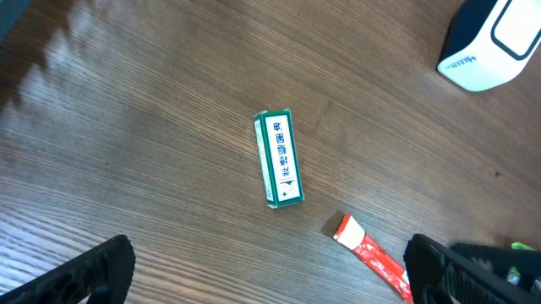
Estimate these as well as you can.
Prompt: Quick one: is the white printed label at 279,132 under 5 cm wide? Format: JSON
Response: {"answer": true}

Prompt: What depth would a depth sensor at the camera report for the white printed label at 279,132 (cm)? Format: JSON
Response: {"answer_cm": 27.3}

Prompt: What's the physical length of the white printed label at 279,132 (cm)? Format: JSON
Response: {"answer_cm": 8.3}

